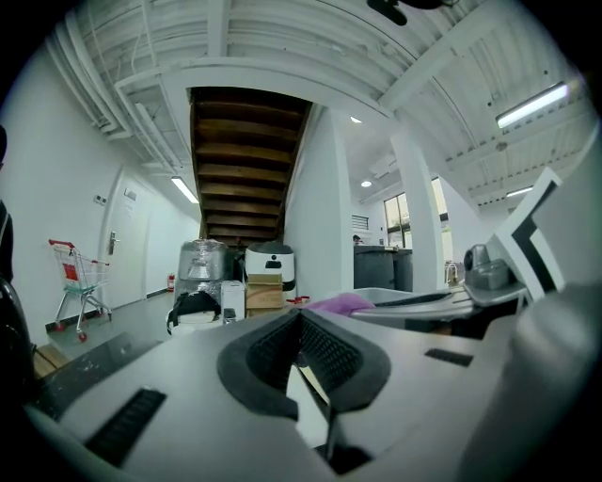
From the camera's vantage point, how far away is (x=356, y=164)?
5249mm

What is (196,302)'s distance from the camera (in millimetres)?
908

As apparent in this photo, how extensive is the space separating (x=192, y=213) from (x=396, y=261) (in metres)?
5.26

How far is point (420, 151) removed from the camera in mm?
1123

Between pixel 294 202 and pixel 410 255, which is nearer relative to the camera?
pixel 410 255

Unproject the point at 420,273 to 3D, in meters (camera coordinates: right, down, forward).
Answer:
(1.096, 0.310, 1.049)

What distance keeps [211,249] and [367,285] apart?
4.983 feet

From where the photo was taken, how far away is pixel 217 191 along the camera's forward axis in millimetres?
1717

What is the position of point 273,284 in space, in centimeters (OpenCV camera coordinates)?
(-23.3, 38.8, 117.2)

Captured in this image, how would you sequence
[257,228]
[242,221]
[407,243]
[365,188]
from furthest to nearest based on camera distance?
[365,188] > [407,243] > [257,228] > [242,221]

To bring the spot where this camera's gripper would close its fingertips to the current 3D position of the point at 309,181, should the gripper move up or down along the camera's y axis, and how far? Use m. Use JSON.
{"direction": "up", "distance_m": 0.699}

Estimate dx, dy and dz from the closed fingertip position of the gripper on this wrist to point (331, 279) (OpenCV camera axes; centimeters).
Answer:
(20.9, 22.4, 85.2)

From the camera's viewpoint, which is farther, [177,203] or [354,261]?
[177,203]

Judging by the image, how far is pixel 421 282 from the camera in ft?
3.37

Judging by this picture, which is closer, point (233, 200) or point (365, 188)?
point (233, 200)

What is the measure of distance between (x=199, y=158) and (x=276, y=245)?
4.753 ft

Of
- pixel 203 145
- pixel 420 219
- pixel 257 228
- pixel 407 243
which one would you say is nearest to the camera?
pixel 420 219

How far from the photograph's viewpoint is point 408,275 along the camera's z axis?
4.545ft

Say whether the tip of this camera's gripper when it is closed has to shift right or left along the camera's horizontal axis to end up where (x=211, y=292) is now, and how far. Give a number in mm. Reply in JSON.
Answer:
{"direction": "left", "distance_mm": 893}

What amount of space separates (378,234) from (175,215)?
303.88 inches

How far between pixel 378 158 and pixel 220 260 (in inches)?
245.96

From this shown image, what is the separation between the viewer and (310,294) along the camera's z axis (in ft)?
4.24

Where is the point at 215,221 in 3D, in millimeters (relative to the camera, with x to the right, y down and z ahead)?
(-1361, -288, 2081)

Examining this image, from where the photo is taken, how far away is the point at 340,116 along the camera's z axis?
110.3cm

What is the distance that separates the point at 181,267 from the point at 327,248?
1442 mm

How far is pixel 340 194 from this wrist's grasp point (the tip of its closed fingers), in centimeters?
94.4

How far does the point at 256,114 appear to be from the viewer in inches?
46.46
